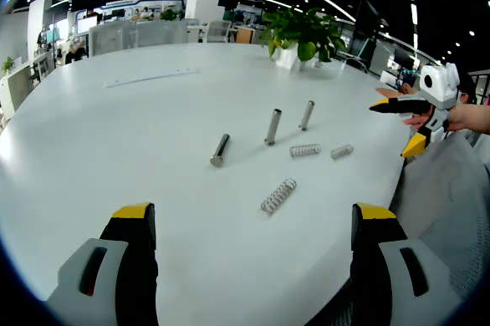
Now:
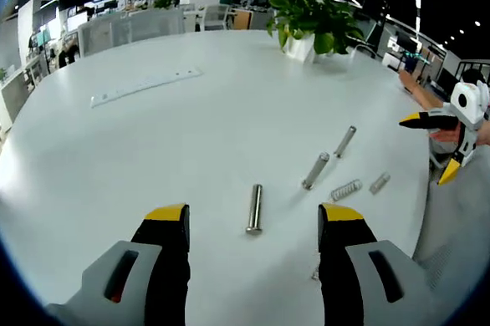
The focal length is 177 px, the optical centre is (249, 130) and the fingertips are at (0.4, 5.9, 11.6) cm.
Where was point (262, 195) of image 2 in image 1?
[229, 142]
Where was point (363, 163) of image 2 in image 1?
[326, 136]
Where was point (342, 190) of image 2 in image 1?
[301, 148]
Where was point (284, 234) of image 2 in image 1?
[242, 171]
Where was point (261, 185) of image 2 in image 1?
[229, 135]
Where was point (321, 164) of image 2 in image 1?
[276, 118]
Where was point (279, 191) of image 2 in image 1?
[244, 145]
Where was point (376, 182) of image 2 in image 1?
[337, 150]
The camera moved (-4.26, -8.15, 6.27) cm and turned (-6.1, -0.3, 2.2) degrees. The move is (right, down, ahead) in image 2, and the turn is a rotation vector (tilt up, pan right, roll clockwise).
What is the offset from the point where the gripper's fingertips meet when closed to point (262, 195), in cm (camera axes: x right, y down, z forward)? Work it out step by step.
Same point in image 1: (229, 142)
Lens distortion: small
Corrected for the turn = (229, 142) rotated by (6.1, 0.3, -2.2) degrees = (230, 124)
Disparity in y = 124 - 195 = -71 px
Pixels from centre = 124 - 130 = -6 px
Depth = (focal length * move down - pixels from centre * move ahead) / disparity = (177 * (-8.15) - (-6) * 6.27) / (-71) = (-1442.55 - (-37.62)) / (-71) = -1404.93 / (-71) = 19.8 cm
Right of the camera ≈ 1.5 cm
Down from the camera ≈ 7.6 cm
Offset = (right, down, depth) - fingertips = (1.5, 7.6, 19.8) - (0.4, 5.9, 11.6) = (1.1, 1.7, 8.2) cm
Between the fingers? no
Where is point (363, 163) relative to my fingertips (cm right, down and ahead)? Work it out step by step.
Same point in image 1: (326, 136)
Lens distortion: too large to triangulate
Depth by eye ≈ 25.3 cm
Right of the camera ≈ 19.3 cm
Down from the camera ≈ 5.7 cm
Offset = (right, down, depth) - fingertips = (19.3, 5.7, 25.3) - (0.4, 5.9, 11.6) = (18.9, -0.2, 13.7) cm
Between the fingers? no
